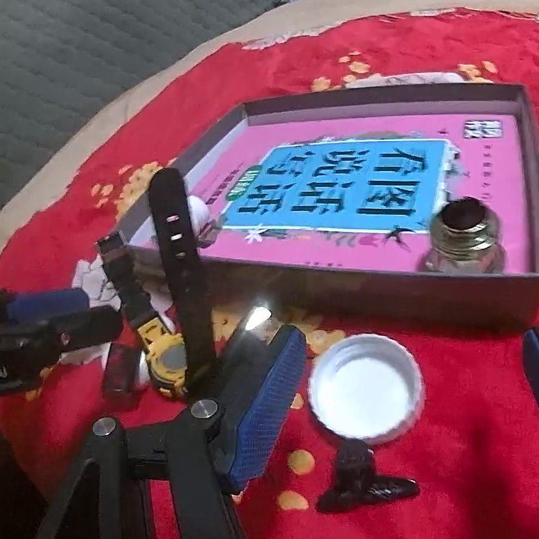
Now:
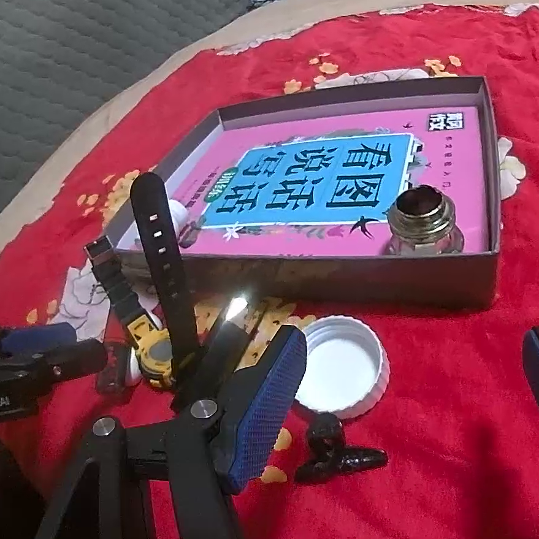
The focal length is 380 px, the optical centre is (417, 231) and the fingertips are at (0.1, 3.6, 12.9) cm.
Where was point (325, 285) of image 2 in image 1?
[356, 298]
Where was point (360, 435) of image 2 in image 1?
[391, 463]
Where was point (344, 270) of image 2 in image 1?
[375, 282]
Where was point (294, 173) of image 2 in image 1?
[322, 174]
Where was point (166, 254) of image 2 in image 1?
[183, 252]
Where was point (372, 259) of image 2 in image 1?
[407, 273]
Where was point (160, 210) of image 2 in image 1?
[179, 205]
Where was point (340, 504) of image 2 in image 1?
[365, 534]
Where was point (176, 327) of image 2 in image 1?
[191, 332]
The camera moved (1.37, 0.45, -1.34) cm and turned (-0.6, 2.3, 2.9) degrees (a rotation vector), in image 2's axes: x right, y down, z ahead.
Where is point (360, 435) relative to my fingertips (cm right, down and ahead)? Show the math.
Match in image 1: (391, 463)
Lens distortion: too large to triangulate
Depth by eye ≈ 15.3 cm
Right of the camera ≈ -2.6 cm
Down from the camera ≈ 9.2 cm
From the fingertips = (right, down, depth) − fingertips = (-2.6, 9.2, 15.3) − (0.1, 3.6, 12.9) = (-2.7, 5.6, 2.4) cm
Would the fingertips close on that exact spot? no
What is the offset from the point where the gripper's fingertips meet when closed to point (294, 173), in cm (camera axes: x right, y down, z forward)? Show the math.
Match in image 1: (322, 174)
Lens distortion: small
Without the rotation = (322, 174) rotated by (0.6, -2.3, -2.9) degrees = (303, 175)
Parallax in x = 303 − 294 = 9 px, too small to triangulate
Depth by eye ≈ 29.8 cm
Right of the camera ≈ -10.2 cm
Down from the camera ≈ -4.8 cm
From the fingertips = (right, down, depth) − fingertips = (-10.2, -4.8, 29.8) − (0.1, 3.6, 12.9) = (-10.3, -8.4, 16.9) cm
Would the fingertips close on that exact spot? no
